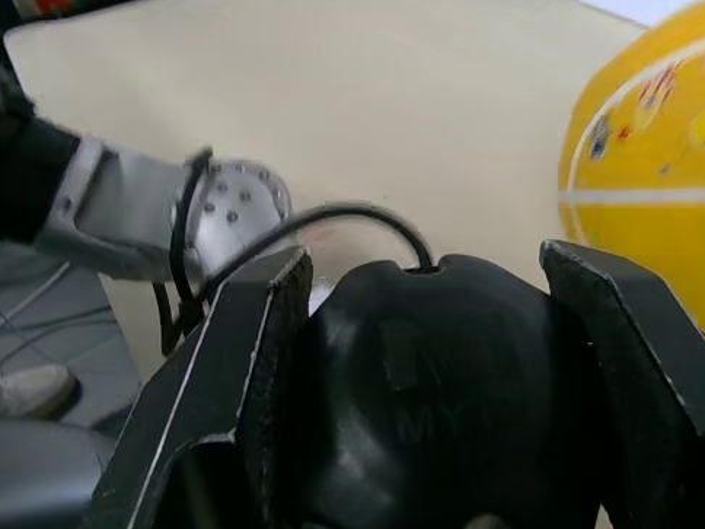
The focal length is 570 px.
[request] What's the straight distance from the spot at pixel (278, 229) over to the black T-handle near (430, 378) in centimetres? Number only.
[reply] 19.4
[request] What's the range from the camera to the black T-handle near (430, 378) in centimetres? Number only.
[reply] 7.1
[request] What's nearer the camera in this picture, the spot at pixel (64, 149) or the spot at pixel (583, 322)?
[reply] spot at pixel (583, 322)
